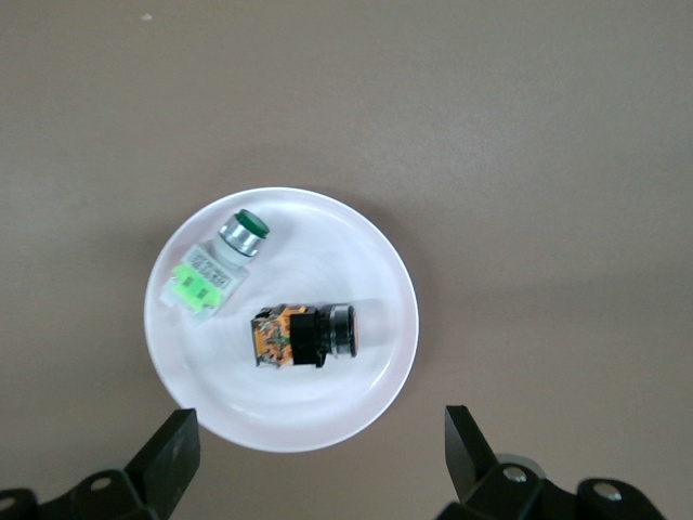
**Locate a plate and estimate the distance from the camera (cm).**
(324,424), 30.4 centimetres

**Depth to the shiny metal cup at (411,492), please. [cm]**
Shiny metal cup not visible.

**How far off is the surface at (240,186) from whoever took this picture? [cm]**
28.6 centimetres.

